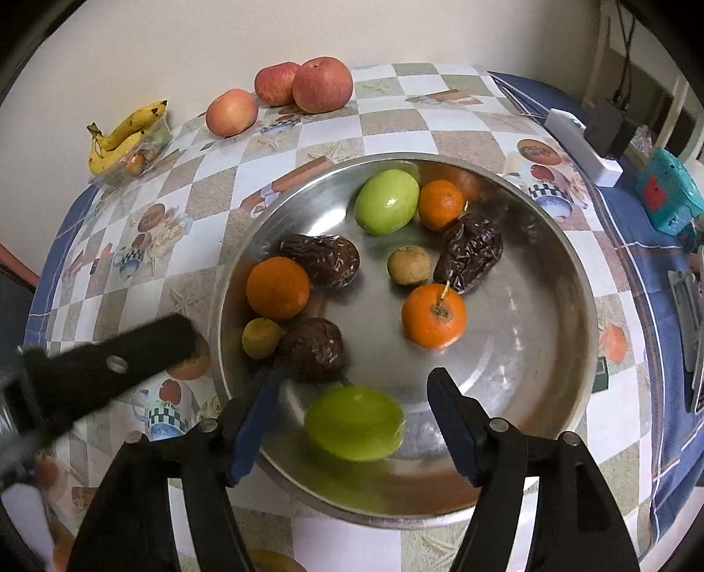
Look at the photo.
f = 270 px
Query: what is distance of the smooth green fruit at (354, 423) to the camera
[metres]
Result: 0.117 metres
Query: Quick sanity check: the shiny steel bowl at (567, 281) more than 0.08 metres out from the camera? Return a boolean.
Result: true
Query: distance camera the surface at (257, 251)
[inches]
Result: 6.8 inches
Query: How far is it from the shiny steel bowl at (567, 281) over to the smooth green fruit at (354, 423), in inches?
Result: 6.0 inches
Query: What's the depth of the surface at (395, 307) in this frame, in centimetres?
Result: 17.0 centimetres
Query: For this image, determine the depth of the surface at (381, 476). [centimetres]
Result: 12.6 centimetres
